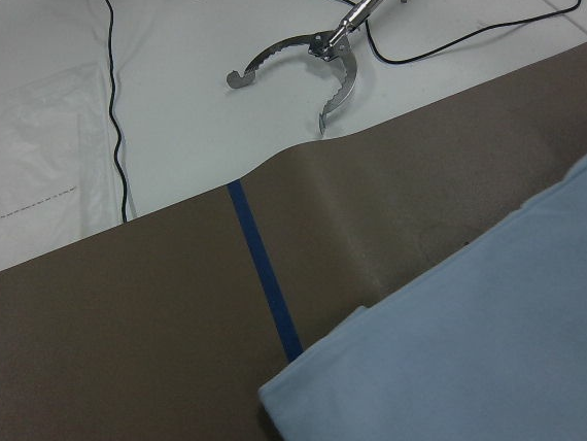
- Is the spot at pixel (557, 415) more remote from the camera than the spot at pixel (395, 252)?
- No.
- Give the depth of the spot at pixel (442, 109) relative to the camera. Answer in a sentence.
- Relative to the camera, the spot at pixel (442, 109) sits at a depth of 35.5 cm.
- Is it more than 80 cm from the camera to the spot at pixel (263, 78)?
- No.
